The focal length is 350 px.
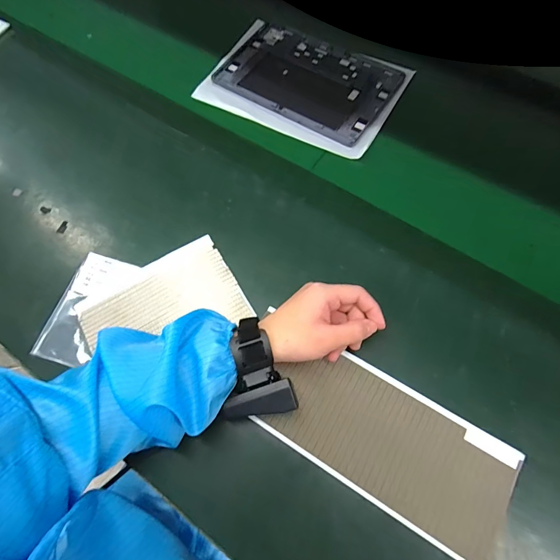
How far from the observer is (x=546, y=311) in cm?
37.7

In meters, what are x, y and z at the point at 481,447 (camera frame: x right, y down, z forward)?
(0.191, 0.159, 0.334)

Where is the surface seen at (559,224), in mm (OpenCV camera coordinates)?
(329, -65, 415)

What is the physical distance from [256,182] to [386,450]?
346mm

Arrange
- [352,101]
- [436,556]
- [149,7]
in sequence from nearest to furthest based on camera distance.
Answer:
[436,556], [352,101], [149,7]

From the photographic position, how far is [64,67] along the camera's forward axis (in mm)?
567

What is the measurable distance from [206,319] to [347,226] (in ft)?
0.66

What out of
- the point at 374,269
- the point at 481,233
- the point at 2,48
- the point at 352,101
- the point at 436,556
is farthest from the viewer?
the point at 2,48

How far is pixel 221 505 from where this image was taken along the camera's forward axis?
0.33 meters

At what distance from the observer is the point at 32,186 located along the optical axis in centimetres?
48.7

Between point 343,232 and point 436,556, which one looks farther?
point 343,232

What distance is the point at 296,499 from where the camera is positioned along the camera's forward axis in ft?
1.07

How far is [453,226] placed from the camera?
472 mm

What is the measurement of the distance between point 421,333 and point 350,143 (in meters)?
0.28

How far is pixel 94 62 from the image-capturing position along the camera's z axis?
0.57m

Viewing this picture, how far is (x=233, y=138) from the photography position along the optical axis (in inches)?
19.22

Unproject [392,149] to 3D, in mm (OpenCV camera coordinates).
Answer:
(160, -185, 500)

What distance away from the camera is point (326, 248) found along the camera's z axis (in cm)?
42.5

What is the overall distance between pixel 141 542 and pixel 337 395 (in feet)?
0.69

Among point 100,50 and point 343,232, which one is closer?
point 343,232

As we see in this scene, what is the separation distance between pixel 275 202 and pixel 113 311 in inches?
9.24

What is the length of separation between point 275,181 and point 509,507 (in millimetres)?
420
